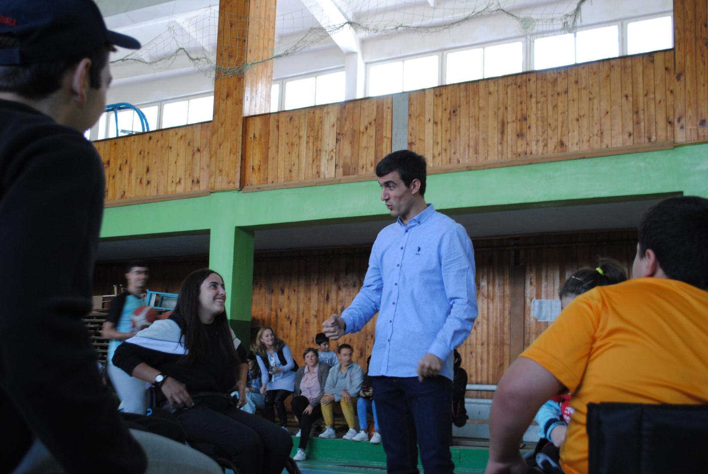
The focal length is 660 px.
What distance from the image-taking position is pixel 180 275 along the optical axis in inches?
493

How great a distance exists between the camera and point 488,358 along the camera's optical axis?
981 centimetres

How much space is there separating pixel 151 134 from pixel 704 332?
9.63 meters

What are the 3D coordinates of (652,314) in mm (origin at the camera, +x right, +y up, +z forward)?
(644, -167, 1421)

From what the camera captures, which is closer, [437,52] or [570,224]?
[570,224]

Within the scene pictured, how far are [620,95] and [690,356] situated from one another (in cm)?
647

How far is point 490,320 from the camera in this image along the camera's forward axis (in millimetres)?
9914

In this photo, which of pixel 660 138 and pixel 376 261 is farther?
pixel 660 138

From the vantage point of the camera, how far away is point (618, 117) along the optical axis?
7172 mm

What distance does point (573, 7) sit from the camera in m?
11.8

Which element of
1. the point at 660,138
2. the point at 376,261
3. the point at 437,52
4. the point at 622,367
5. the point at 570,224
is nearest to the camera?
the point at 622,367

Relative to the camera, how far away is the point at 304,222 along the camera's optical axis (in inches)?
346

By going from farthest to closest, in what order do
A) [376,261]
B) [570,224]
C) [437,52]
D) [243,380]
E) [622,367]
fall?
[437,52]
[570,224]
[243,380]
[376,261]
[622,367]

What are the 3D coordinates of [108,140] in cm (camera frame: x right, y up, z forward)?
(-389, 153, 1045)

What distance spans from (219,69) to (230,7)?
1.03 m

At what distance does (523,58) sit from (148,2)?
731 cm

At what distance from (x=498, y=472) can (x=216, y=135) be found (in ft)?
27.8

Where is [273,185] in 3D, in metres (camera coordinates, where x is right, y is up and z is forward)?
(-1.09, 0.69, 8.88)

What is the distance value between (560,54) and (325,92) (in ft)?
17.0

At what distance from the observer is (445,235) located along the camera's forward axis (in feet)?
9.63

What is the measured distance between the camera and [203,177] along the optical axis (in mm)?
9453

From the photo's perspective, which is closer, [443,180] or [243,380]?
[243,380]

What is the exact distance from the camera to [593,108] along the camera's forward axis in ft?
24.0
